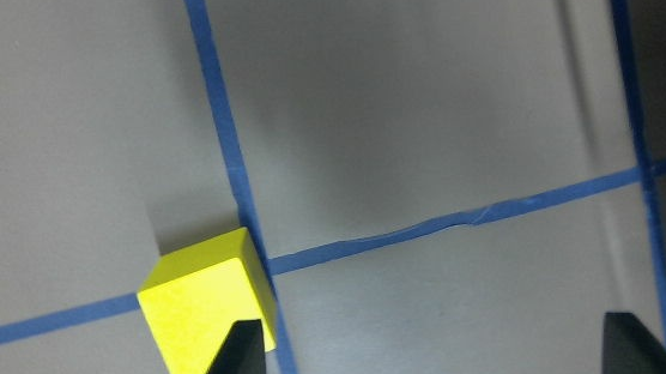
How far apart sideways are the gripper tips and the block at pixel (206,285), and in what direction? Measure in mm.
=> left: 99
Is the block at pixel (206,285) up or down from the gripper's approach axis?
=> down
